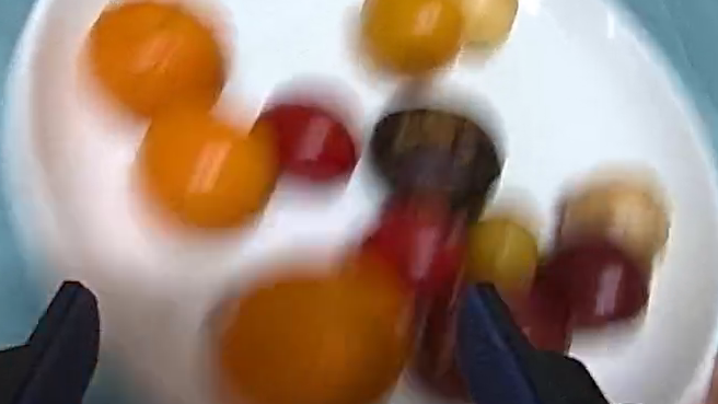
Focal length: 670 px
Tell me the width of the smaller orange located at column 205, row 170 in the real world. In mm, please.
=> roughly 36 millimeters
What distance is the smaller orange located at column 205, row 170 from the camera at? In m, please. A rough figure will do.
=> roughly 0.17 meters
